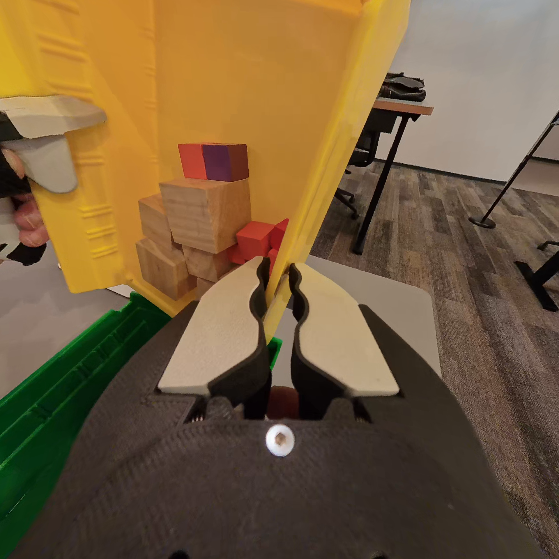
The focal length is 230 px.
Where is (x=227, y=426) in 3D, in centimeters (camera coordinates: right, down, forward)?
(-1.1, 3.2, 5.1)

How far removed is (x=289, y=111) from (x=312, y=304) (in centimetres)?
12.7

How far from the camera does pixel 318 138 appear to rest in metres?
0.146

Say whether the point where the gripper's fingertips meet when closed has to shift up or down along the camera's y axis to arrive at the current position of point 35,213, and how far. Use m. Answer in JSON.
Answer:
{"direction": "up", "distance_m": 0.045}

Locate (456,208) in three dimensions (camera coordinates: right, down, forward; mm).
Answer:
(2069, -834, 2747)

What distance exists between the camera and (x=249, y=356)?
7.1 centimetres

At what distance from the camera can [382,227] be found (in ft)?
7.321

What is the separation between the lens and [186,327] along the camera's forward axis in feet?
0.267

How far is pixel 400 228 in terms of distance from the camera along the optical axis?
7.332 ft

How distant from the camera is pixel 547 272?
164.5 centimetres

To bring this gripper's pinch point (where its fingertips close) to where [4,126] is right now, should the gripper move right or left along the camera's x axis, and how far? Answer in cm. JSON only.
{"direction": "left", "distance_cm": 16.3}

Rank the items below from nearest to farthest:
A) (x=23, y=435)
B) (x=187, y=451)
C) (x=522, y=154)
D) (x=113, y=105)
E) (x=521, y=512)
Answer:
(x=187, y=451) → (x=113, y=105) → (x=23, y=435) → (x=521, y=512) → (x=522, y=154)

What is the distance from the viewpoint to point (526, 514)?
78.2 cm

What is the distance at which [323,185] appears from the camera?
0.108 metres

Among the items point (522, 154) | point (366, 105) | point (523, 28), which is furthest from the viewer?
point (522, 154)

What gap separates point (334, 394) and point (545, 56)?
4.804 meters

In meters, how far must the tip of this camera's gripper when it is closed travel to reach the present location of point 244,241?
0.045

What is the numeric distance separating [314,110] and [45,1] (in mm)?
169

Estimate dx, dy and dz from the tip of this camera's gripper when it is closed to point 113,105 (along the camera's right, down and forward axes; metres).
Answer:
(-0.129, -0.124, 0.037)

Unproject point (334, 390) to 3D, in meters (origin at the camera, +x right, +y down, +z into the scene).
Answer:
(0.015, 0.031, 0.065)

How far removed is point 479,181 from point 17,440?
508.1 cm

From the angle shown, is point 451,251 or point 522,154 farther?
point 522,154

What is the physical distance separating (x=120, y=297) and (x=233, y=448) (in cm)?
47.9

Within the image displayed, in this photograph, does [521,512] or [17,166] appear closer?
[17,166]

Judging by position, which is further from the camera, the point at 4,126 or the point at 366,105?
the point at 4,126

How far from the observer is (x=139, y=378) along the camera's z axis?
0.212 ft

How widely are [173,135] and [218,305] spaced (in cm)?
18.3
